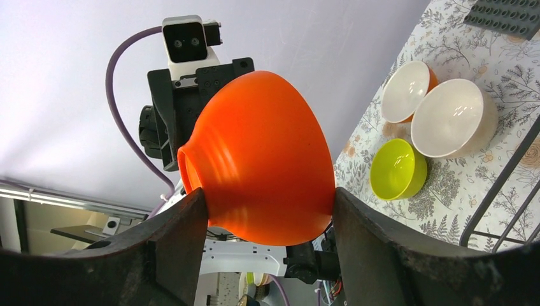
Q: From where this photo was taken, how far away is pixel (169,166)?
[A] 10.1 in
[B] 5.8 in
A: [A] 10.1 in
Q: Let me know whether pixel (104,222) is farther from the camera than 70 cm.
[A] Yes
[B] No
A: [A] Yes
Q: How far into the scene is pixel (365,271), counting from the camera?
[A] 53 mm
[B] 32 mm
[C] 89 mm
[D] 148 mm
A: [C] 89 mm
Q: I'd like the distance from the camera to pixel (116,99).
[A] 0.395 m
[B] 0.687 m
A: [B] 0.687 m
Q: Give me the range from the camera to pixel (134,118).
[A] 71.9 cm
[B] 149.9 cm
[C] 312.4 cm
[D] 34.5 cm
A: [A] 71.9 cm
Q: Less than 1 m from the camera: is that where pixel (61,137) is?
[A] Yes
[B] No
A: [A] Yes
